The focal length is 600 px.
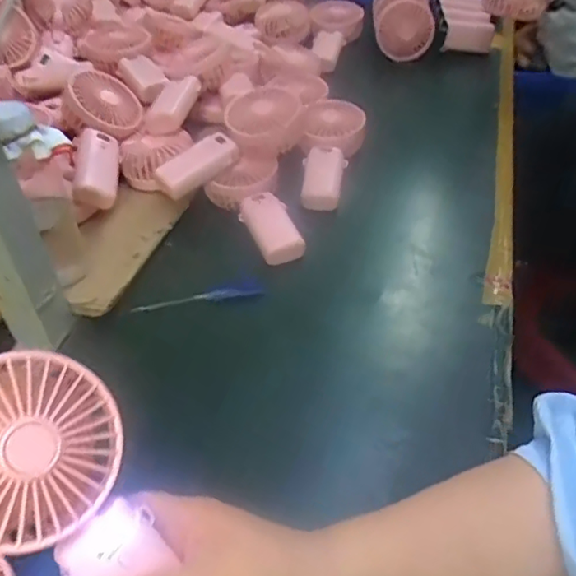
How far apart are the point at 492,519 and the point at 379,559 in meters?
0.072

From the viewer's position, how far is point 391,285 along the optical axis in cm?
60.3

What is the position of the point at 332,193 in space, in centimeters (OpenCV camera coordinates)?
(5.0, -10.6, 67.8)

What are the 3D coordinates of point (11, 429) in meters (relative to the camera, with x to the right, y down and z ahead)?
(-0.124, 0.064, 0.270)

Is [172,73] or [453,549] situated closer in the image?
[453,549]

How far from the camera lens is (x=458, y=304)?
579 millimetres

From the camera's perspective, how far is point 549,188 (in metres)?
1.186

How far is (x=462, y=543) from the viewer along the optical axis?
336 mm

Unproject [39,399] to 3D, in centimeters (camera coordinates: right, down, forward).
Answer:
(-11.5, 5.2, 28.1)

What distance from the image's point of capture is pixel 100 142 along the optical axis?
65.2 cm

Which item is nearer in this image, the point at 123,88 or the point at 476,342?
the point at 476,342

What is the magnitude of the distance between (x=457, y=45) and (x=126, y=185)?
62.8cm

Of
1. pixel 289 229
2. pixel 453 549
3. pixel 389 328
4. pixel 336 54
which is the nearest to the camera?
pixel 453 549

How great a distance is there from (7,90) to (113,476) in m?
0.584

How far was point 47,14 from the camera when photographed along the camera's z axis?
2.584ft

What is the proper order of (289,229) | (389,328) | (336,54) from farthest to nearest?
(336,54) > (289,229) > (389,328)

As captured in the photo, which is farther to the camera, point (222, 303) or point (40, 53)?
point (40, 53)

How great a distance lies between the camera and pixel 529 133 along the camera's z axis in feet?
3.284

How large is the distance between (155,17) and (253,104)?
0.315m

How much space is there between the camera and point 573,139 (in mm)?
1028

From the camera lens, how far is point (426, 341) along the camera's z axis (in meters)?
0.555

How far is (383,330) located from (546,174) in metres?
0.733

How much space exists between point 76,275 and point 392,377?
0.319 m
